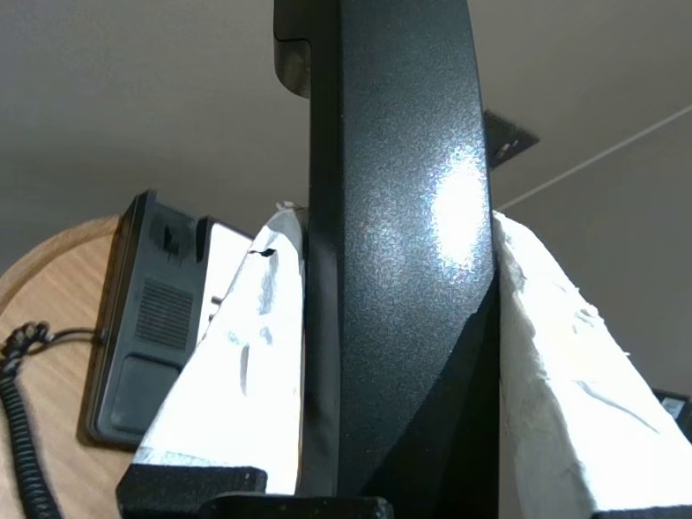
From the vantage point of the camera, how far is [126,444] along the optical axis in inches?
17.88

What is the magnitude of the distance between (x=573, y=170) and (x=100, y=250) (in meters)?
0.851

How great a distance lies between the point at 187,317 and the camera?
50.4 centimetres

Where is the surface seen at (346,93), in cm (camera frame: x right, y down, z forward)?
(0.0, -3.0, 10.2)

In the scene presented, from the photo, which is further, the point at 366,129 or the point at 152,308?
the point at 152,308

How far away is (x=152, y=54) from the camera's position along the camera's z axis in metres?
0.461

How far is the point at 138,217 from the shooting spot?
1.650ft

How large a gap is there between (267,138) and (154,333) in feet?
0.840

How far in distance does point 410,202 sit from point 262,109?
508mm

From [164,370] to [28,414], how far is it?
0.339ft

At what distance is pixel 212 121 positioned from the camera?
0.569 metres

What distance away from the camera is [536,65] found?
2.205 feet

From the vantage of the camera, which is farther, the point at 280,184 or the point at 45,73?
the point at 280,184

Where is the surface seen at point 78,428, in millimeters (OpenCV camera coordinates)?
(-205, 130, 436)

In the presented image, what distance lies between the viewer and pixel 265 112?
0.582 meters

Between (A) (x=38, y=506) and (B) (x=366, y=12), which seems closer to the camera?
(B) (x=366, y=12)

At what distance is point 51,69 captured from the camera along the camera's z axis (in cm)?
44.1

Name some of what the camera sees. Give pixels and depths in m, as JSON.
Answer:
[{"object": "black phone handset", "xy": [394, 196], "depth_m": 0.099}]
